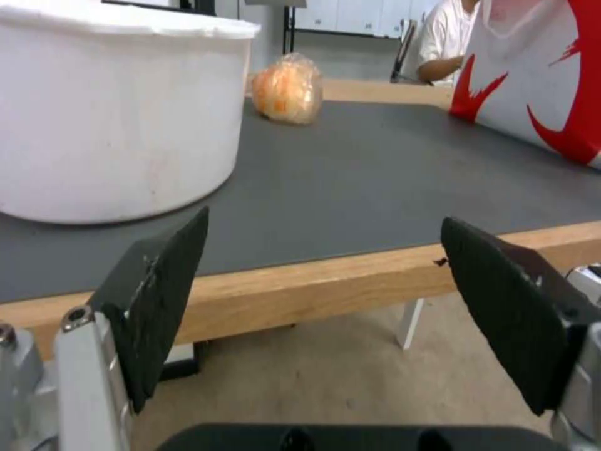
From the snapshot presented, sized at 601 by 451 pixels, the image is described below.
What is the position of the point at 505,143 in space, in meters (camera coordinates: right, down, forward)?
(0.322, -0.097, 0.473)

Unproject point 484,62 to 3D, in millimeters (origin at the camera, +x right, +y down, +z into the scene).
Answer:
(311, -206, 510)

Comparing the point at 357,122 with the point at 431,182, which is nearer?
the point at 431,182

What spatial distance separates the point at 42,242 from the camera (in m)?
0.194

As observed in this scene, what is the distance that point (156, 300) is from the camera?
0.292 ft

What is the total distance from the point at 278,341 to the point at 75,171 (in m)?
1.078

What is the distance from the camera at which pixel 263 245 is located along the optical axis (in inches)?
8.39

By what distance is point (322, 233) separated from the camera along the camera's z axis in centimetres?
23.2

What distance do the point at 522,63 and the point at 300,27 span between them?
248.0 centimetres

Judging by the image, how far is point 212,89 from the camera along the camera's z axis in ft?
0.699

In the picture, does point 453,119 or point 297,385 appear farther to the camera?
point 297,385

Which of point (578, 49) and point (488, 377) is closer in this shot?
point (578, 49)

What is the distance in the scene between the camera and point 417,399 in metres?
1.081

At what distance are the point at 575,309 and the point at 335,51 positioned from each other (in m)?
3.208

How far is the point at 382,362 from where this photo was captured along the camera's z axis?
118.7 cm

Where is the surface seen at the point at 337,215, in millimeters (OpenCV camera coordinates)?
(32, -7, 255)

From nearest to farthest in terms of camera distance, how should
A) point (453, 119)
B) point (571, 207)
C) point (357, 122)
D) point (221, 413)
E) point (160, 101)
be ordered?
1. point (160, 101)
2. point (571, 207)
3. point (357, 122)
4. point (453, 119)
5. point (221, 413)

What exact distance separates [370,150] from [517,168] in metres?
0.192

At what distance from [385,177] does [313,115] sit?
5.95 inches

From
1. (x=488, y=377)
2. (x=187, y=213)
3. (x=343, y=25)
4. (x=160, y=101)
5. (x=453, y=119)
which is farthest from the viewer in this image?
(x=343, y=25)

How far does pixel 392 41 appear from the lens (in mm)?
3129

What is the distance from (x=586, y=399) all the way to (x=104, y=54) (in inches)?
8.68

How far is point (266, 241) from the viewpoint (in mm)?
217
